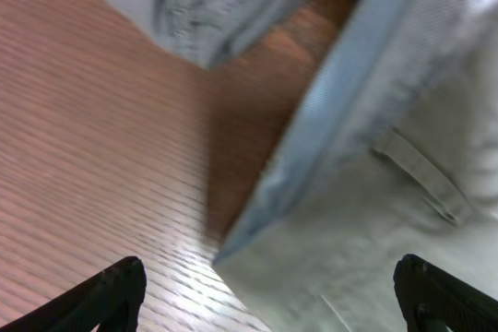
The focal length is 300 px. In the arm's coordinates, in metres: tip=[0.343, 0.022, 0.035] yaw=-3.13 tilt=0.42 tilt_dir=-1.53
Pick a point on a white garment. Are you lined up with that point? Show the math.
White garment: pixel (308, 275)
Going straight down, the gripper lands at: (270, 236)
Error right in the picture: about 0.018 m
Error up in the picture: about -0.018 m
Picture right, in the arm's axes = (cos(yaw), sin(yaw)) = (cos(-3.13), sin(-3.13)) = (-1.000, -0.012)
Picture up, in the arm's axes = (-sin(yaw), cos(yaw)) = (0.012, -1.000)
Move = error right * picture right + error up * picture up = 0.018 * (-1.000, -0.012) + (-0.018) * (0.012, -1.000) = (-0.018, 0.018) m
New position = tip + move = (0.343, 0.022) + (-0.018, 0.018) = (0.325, 0.040) m
Length of the move = sqrt((-0.018)^2 + 0.018^2) = 0.025 m
Lined up (within 0.02 m)? 0.025 >= 0.02, so no
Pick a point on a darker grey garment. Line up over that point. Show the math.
Darker grey garment: pixel (206, 30)
Going straight down, the gripper lands at: (270, 236)
Error right in the picture: about -0.024 m
Error up in the picture: about 0.083 m
Picture right, in the arm's axes = (cos(yaw), sin(yaw)) = (cos(-3.13), sin(-3.13)) = (-1.000, -0.012)
Picture up, in the arm's axes = (-sin(yaw), cos(yaw)) = (0.012, -1.000)
Move = error right * picture right + error up * picture up = -0.024 * (-1.000, -0.012) + 0.083 * (0.012, -1.000) = (0.025, -0.083) m
New position = tip + move = (0.343, 0.022) + (0.025, -0.083) = (0.368, -0.061) m
Length of the move = sqrt(0.025^2 + (-0.083)^2) = 0.087 m
Lined up before the move (within 0.02 m)? 0.087 >= 0.02, so no
